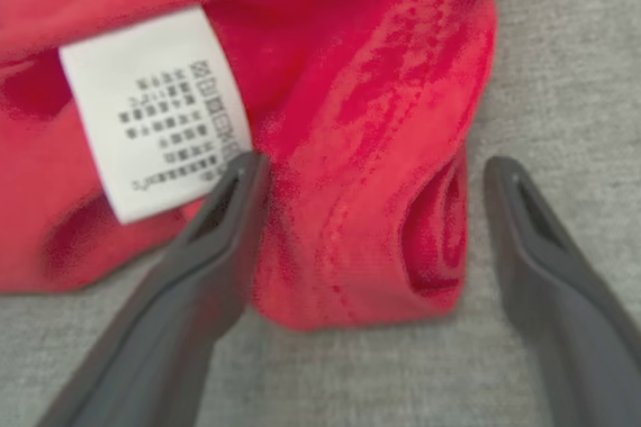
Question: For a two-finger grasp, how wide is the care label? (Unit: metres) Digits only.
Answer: 0.027

